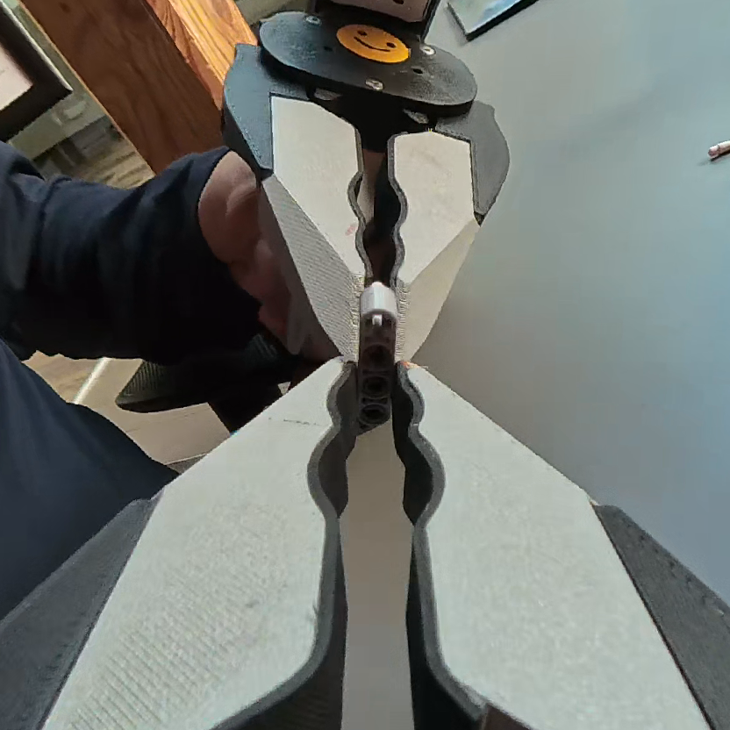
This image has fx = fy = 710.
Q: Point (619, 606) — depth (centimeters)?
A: Looks like 8 centimeters.
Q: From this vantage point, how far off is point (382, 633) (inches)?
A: Depth: 8 inches.
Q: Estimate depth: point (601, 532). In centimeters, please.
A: Around 9 centimeters.
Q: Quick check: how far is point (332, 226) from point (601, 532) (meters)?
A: It's about 0.11 meters.
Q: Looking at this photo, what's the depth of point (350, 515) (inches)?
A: 9 inches or so.
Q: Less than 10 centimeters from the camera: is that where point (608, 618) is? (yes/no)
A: Yes
